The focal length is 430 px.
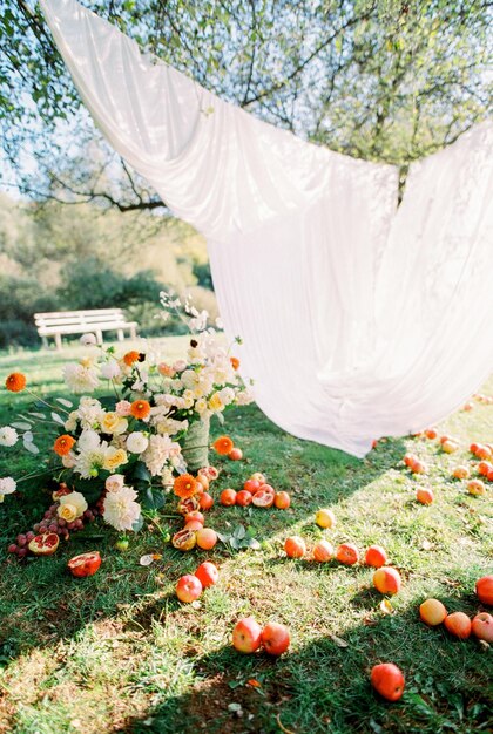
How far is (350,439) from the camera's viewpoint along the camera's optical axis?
336cm

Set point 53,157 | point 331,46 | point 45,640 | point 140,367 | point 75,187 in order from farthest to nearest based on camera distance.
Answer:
point 75,187
point 53,157
point 331,46
point 140,367
point 45,640

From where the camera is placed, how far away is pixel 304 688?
1.33m

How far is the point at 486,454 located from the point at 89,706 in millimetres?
2802

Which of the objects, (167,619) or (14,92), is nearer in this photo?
(167,619)

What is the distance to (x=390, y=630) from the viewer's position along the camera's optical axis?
5.16 feet

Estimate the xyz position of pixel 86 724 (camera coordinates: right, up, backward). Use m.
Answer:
(-0.46, -1.02, -1.22)

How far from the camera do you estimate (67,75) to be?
3211mm

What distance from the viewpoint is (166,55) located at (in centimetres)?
261

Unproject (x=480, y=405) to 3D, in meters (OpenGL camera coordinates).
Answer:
(2.43, -0.40, -4.43)

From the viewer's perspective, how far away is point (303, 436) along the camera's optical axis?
3449 mm

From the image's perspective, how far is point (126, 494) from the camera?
5.91ft

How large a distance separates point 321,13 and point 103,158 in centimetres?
313

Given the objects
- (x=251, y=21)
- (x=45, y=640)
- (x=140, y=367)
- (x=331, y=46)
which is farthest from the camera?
(x=331, y=46)

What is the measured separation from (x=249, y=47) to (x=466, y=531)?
11.8 ft

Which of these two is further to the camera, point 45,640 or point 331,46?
point 331,46

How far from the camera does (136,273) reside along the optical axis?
13.1m

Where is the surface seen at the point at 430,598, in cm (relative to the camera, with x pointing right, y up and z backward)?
(73, -92, -169)

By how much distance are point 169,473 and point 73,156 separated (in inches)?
178

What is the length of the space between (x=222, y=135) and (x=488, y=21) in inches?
92.7

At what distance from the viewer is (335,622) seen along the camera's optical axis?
1.61m

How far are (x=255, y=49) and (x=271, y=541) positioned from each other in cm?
357

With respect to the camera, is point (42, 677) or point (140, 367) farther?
point (140, 367)
